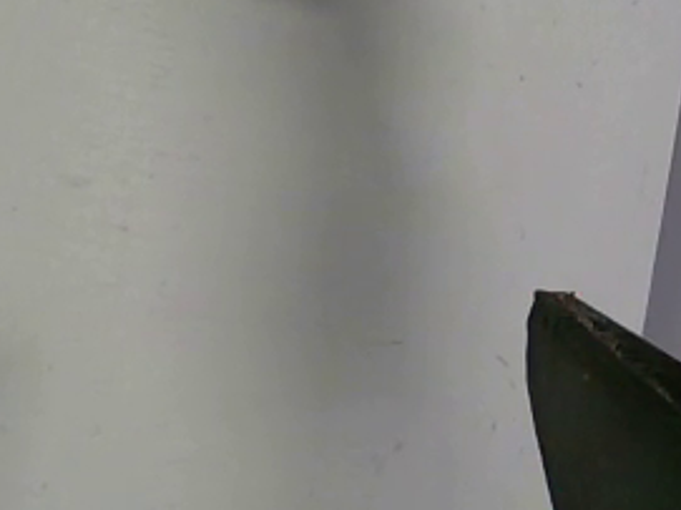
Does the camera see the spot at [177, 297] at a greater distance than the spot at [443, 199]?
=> No
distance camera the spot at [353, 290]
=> 40.6 cm
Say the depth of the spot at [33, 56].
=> 25.8 cm
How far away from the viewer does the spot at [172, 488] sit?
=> 33.6 cm
